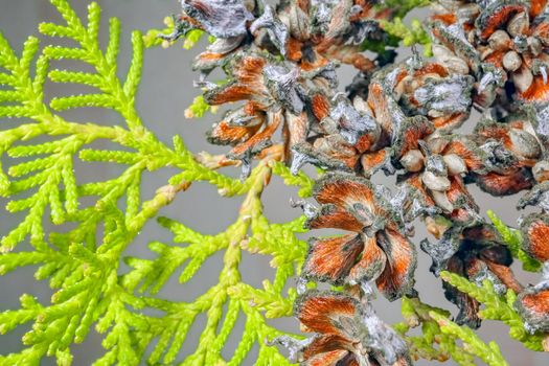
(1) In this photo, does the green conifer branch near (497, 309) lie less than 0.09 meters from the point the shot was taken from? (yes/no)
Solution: no
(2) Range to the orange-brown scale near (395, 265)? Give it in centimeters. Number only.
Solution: 16.4
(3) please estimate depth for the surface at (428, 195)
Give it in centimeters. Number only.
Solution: 17.2
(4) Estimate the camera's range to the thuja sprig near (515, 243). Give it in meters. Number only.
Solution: 0.185
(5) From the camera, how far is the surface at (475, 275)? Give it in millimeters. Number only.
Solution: 181
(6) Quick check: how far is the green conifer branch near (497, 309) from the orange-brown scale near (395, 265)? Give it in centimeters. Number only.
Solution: 2.3
